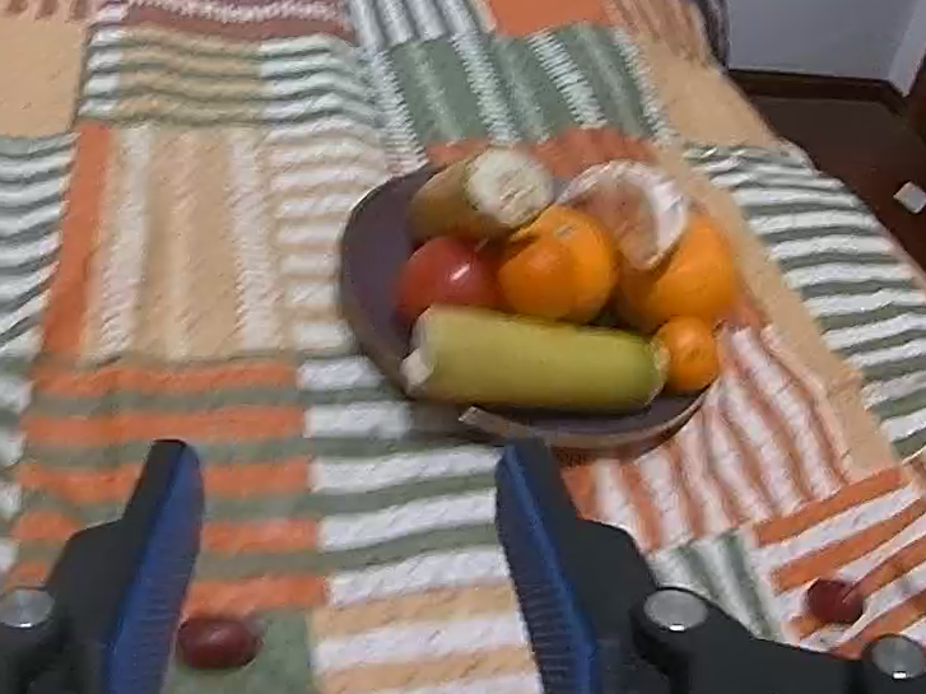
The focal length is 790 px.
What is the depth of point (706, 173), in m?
0.502
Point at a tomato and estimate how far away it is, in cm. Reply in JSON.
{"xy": [447, 275], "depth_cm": 32.5}
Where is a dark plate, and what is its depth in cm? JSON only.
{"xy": [372, 255], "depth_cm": 37.5}
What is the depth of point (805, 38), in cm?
179.2
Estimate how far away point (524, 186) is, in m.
0.303
